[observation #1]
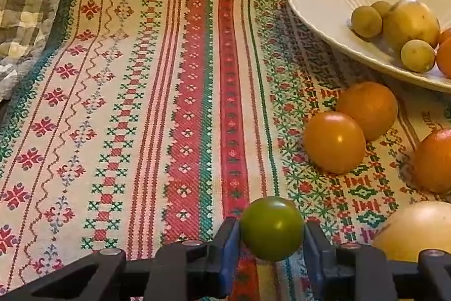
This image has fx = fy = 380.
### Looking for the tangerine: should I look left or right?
right

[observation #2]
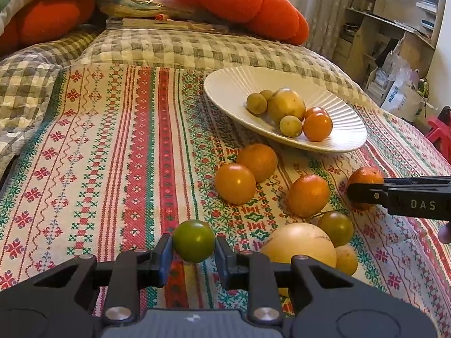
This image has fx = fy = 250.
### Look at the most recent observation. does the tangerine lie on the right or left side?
right

